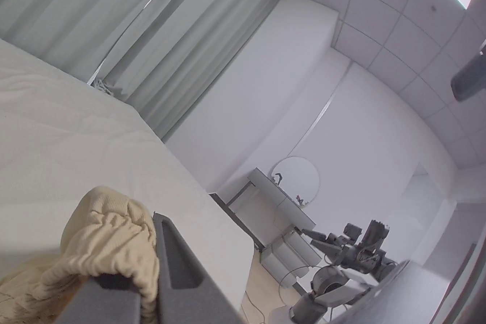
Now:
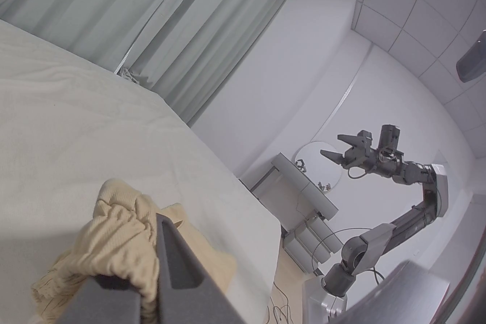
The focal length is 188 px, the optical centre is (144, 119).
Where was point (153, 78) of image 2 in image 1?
[128, 90]
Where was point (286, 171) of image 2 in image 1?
[263, 186]
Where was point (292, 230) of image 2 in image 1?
[269, 245]
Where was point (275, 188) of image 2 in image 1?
[252, 203]
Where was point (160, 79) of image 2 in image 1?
[135, 91]
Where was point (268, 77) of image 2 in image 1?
[246, 92]
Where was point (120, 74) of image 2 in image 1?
[93, 85]
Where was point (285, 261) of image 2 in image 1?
[262, 276]
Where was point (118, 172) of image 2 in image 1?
[63, 192]
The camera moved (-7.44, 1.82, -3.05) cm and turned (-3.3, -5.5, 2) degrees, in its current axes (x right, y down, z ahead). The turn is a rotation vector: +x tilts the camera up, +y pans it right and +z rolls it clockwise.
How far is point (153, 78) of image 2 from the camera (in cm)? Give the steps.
In image 1: (128, 90)
Lens distortion: small
Without the rotation = (128, 90) rotated by (3.3, 5.5, -2) degrees = (145, 79)
Parallax in x = 145 − 153 = -8 px, too small to triangulate
Depth ≈ 164.1 cm
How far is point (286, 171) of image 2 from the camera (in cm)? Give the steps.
In image 1: (263, 186)
Lens distortion: too large to triangulate
Depth ≈ 181.3 cm
